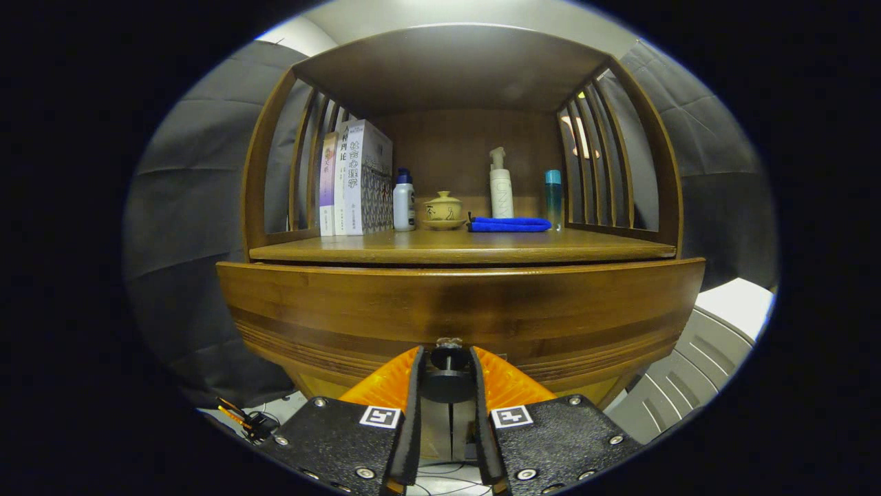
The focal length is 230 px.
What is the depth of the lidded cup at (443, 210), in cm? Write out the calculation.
True span ~ 6.9 cm
Edges: (425, 210), (462, 210)
Span in pixels = 462 - 425 = 37 px
Distance = focal length * true span / span in pixels = 230 * 6.9 / 37 = 42.9 cm
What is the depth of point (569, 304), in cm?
15.8
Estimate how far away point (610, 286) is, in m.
0.154
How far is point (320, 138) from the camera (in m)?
0.332
